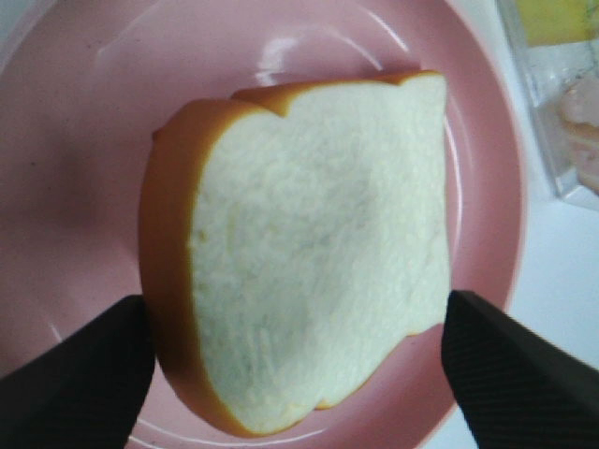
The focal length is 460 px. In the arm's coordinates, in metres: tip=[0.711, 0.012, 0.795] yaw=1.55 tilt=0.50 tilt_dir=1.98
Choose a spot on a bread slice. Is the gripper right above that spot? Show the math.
Bread slice: at (294, 257)
Spot straight below the gripper: (295, 323)
Error right in the picture ≈ 0.000 m
Error up in the picture ≈ 0.018 m
Picture right, in the arm's axes = (cos(yaw), sin(yaw)) = (cos(1.55), sin(1.55)) = (0.021, 1.000)
Picture up, in the arm's axes = (-sin(yaw), cos(yaw)) = (-1.000, 0.021)
Move = error right × picture right + error up × picture up = 0.000 × (0.021, 1.000) + 0.018 × (-1.000, 0.021) = (-0.018, 0.000) m
Target = tip + move = (0.711, 0.012) + (-0.018, 0.000) = (0.693, 0.012) m
Distance to move = √((-0.018)² + 0.000²) = 0.018 m
Lined up (within 0.02 m)? 0.018 < 0.02, so yes
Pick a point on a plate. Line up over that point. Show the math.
Plate: at (100, 72)
Spot straight below the gripper: (295, 323)
Error right in the picture ≈ -0.039 m
Error up in the picture ≈ 0.066 m
Picture right, in the arm's axes = (cos(yaw), sin(yaw)) = (cos(1.55), sin(1.55)) = (0.021, 1.000)
Picture up, in the arm's axes = (-sin(yaw), cos(yaw)) = (-1.000, 0.021)
Move = error right × picture right + error up × picture up = -0.039 × (0.021, 1.000) + 0.066 × (-1.000, 0.021) = (-0.067, -0.038) m
Target = tip + move = (0.711, 0.012) + (-0.067, -0.038) = (0.644, -0.026) m
Distance to move = √((-0.067)² + (-0.038)²) = 0.077 m
Lined up already (within 0.02 m)? 0.077 ≥ 0.02, so no
